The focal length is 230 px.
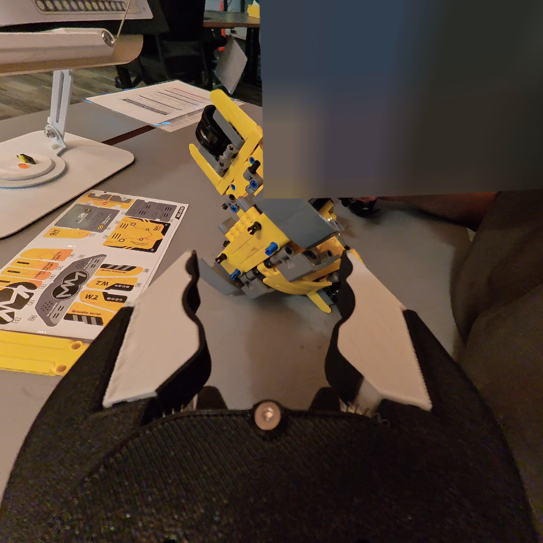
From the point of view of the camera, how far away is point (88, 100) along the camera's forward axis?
470mm

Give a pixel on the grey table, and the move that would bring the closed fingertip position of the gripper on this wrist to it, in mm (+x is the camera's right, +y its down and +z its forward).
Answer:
(264,338), offset (-6, 74, 50)

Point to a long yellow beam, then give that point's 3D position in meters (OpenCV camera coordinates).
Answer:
(35,355), at (-0.167, 0.059, 0.161)

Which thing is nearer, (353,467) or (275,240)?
(353,467)

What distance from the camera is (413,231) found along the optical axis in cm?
34.1

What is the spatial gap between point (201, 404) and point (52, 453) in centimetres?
3.1

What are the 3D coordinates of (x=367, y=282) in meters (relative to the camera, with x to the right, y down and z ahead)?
(0.043, 0.005, 0.102)

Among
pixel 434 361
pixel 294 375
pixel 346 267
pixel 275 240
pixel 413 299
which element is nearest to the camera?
pixel 434 361

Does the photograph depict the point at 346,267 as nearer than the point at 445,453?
No

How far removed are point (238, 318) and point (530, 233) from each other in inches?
11.12

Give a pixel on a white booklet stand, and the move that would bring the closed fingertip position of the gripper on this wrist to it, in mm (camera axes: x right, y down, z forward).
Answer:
(58, 164), offset (-285, -129, 153)

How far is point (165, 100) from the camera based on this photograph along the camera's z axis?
0.54m

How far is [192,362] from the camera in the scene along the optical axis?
0.07m

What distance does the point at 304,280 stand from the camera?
6.89 inches

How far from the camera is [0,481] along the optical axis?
0.415ft

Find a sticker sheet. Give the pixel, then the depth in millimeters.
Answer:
(88, 258), 228 millimeters

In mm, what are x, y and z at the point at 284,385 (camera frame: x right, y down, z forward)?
(10, 90, 180)

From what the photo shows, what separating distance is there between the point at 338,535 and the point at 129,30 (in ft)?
1.39

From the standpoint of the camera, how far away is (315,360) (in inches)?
7.70

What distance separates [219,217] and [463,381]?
283mm

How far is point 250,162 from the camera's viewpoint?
158mm
